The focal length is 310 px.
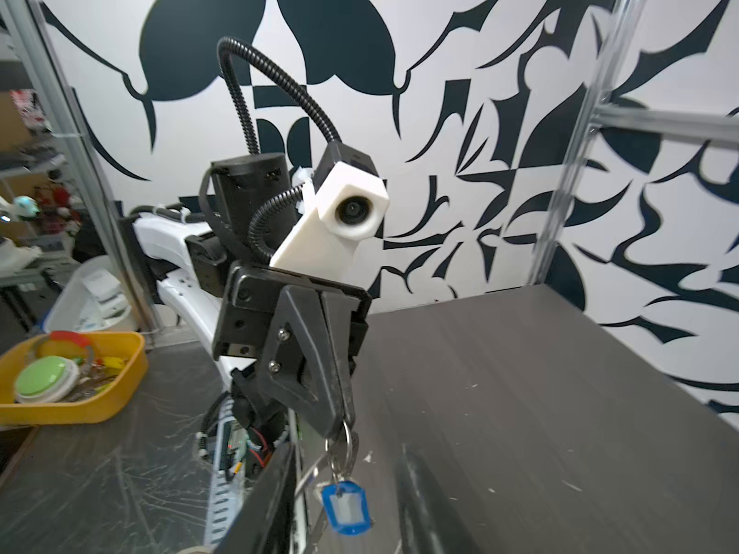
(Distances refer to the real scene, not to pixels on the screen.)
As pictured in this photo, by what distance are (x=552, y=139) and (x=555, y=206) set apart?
0.163 metres

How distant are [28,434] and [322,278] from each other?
633 mm

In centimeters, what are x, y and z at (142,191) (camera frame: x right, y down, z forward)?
(-42.7, -15.1, 55.5)

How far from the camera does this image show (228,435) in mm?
482

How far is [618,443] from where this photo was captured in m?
0.527

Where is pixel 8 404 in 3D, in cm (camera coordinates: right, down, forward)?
(-62.2, 20.5, 48.6)

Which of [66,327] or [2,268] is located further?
[2,268]

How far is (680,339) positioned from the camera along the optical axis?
2.132 feet

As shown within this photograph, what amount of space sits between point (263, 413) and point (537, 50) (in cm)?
80.3

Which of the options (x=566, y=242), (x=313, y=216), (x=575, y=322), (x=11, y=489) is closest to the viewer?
(x=313, y=216)

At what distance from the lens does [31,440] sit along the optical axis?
0.460 meters

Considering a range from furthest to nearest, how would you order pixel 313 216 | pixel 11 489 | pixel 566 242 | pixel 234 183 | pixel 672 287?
pixel 566 242 → pixel 672 287 → pixel 11 489 → pixel 234 183 → pixel 313 216

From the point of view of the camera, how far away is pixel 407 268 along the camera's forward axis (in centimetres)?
82.5

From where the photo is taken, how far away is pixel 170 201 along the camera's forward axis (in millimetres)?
577

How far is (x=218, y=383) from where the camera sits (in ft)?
1.874

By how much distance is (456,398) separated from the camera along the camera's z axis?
578mm

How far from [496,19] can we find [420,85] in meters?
0.172

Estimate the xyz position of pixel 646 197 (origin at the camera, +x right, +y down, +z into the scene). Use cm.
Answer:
(56.0, -15.1, 67.9)

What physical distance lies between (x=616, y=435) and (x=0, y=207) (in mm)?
1484

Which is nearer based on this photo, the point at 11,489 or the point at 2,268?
the point at 11,489

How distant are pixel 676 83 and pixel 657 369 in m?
0.502

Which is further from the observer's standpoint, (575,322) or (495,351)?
(575,322)

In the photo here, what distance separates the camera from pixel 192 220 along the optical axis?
1.364 feet
